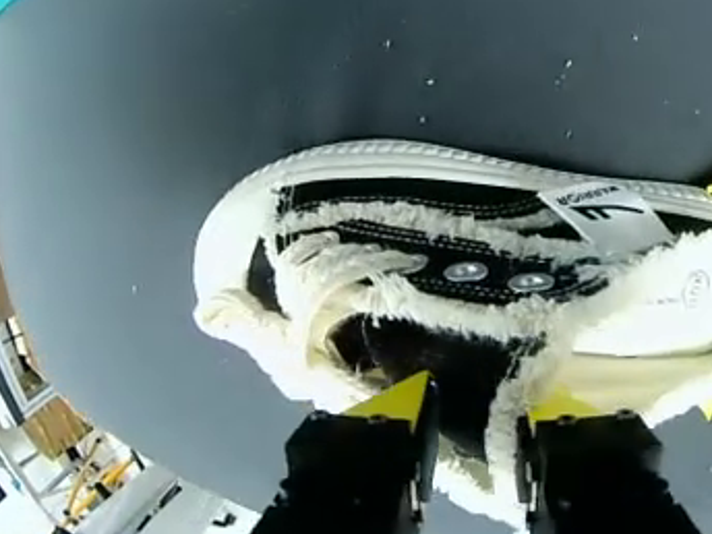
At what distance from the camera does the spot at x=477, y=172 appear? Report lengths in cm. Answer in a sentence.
The distance between the lens and the spot at x=477, y=172 is 15.7 cm.

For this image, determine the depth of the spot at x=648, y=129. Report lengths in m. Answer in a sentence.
The spot at x=648, y=129 appears at a camera distance of 0.138 m.

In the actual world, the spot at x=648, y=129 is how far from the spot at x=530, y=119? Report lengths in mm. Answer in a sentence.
In the real scene, the spot at x=648, y=129 and the spot at x=530, y=119 are separated by 50 mm, point to point.

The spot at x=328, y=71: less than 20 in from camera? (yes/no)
Yes

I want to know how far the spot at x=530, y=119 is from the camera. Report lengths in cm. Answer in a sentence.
From where the picture was taken, the spot at x=530, y=119 is about 15.7 cm away.

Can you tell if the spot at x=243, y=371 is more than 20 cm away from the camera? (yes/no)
Yes

